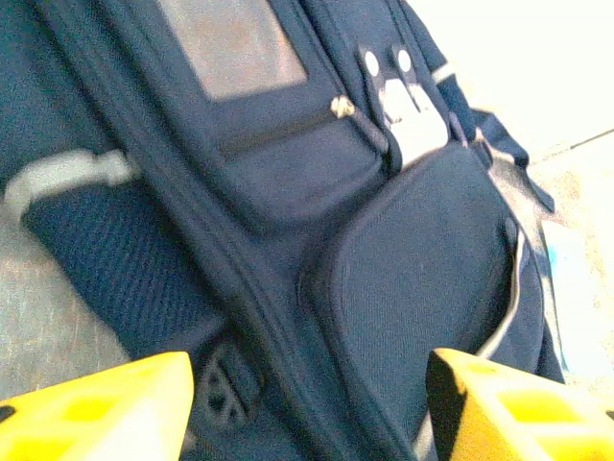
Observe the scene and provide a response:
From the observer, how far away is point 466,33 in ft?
1.438

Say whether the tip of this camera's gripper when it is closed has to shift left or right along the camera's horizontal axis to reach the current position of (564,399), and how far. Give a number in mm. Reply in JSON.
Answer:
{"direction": "right", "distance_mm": 45}

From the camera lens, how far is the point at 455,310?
0.225m

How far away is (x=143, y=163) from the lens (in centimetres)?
14.4

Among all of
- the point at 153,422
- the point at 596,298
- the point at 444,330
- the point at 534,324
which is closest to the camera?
the point at 153,422

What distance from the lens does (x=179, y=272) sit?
14.7 cm

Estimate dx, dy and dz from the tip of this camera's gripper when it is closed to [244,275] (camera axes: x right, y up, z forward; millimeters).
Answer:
(-24, 18, 55)

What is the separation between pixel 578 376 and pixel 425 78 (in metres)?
0.376

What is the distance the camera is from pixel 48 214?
0.132 meters

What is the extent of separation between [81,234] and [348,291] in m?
0.110

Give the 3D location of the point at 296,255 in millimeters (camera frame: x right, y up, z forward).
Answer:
(-2, -11, 172)

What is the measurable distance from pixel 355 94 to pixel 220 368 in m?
0.179

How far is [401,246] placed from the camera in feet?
0.668

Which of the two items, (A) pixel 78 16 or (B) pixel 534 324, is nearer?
(A) pixel 78 16

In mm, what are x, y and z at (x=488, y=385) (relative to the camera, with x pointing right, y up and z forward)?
(35, -29, 70)

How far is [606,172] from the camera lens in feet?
2.077

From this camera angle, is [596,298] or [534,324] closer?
[534,324]

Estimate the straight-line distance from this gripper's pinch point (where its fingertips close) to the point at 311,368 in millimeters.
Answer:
66

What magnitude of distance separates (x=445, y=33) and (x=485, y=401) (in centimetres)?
47.4

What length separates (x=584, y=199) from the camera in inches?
23.30

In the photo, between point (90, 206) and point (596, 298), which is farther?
point (596, 298)

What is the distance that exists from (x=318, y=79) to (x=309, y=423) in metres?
0.182

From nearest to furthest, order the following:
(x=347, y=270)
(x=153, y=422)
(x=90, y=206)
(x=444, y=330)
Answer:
1. (x=153, y=422)
2. (x=90, y=206)
3. (x=347, y=270)
4. (x=444, y=330)

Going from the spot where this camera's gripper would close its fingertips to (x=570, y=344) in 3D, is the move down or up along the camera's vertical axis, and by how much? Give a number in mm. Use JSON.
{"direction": "down", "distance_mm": 93}

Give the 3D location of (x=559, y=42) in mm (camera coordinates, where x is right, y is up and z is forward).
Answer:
(315, 231, 457)

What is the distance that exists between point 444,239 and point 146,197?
0.177m

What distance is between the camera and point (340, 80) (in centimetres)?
23.4
